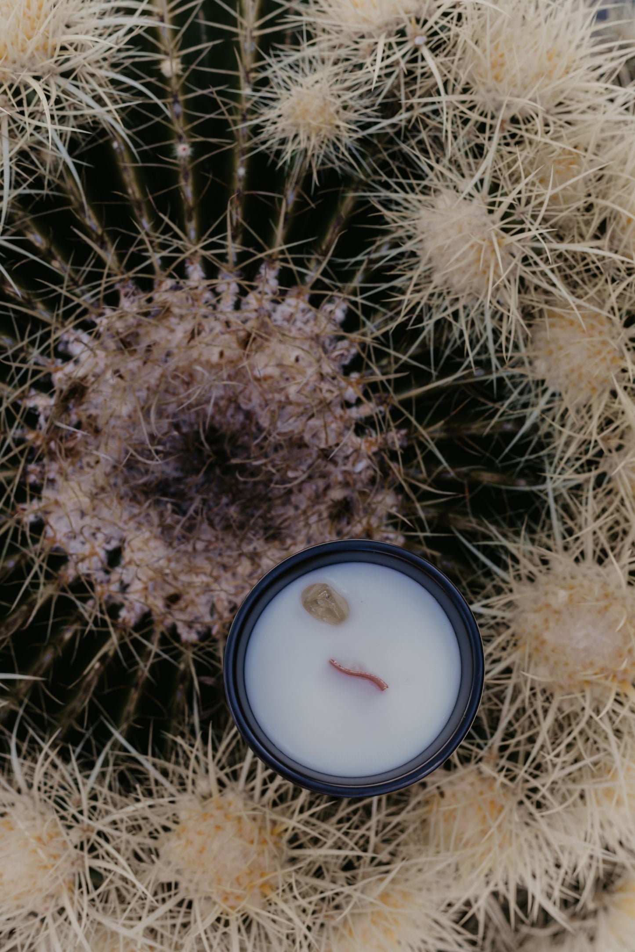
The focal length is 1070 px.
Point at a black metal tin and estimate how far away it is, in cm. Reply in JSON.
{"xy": [454, 617], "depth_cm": 31.9}
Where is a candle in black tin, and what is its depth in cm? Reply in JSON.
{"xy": [354, 667], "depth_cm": 31.5}
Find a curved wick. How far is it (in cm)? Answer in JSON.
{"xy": [359, 674], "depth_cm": 31.0}
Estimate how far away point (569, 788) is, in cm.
37.2
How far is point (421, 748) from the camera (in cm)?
31.4
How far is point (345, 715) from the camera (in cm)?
31.3
